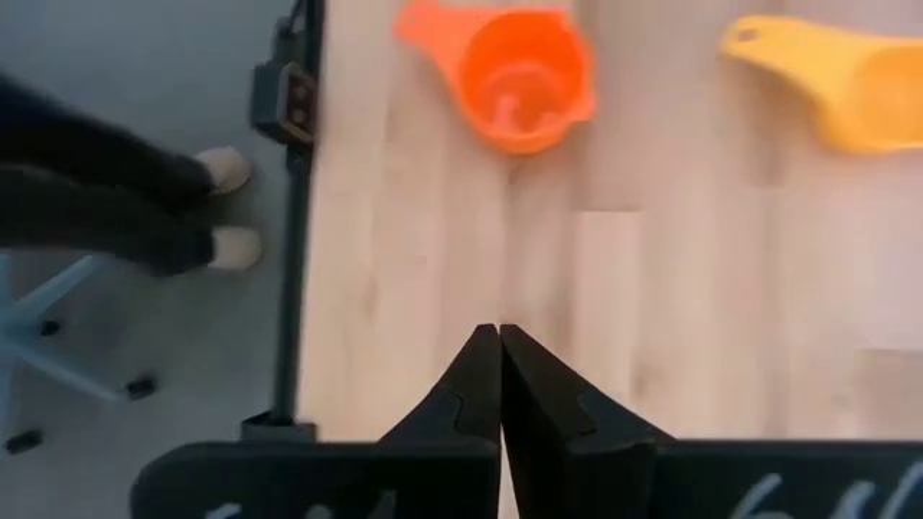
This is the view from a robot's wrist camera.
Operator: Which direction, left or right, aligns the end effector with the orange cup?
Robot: right
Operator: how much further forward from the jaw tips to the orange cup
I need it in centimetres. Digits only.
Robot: 25.6
